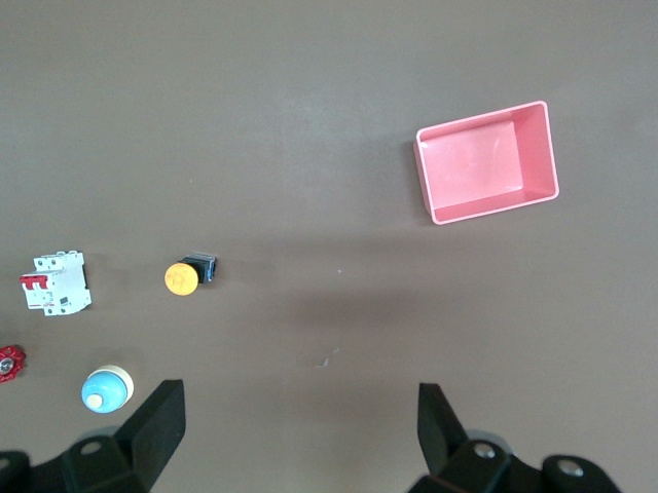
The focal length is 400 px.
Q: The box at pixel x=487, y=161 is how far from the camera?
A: The distance between the lens and the box at pixel x=487, y=161 is 50.5 cm.
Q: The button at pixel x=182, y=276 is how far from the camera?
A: The distance between the lens and the button at pixel x=182, y=276 is 46.7 cm.
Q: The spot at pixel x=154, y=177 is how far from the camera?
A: The distance between the lens and the spot at pixel x=154, y=177 is 52.3 cm.
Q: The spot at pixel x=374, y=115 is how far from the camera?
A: The distance between the lens and the spot at pixel x=374, y=115 is 50.1 cm.
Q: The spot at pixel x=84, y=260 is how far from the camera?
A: The distance between the lens and the spot at pixel x=84, y=260 is 54.6 cm.
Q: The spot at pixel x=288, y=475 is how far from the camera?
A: The distance between the lens and the spot at pixel x=288, y=475 is 59.7 cm.
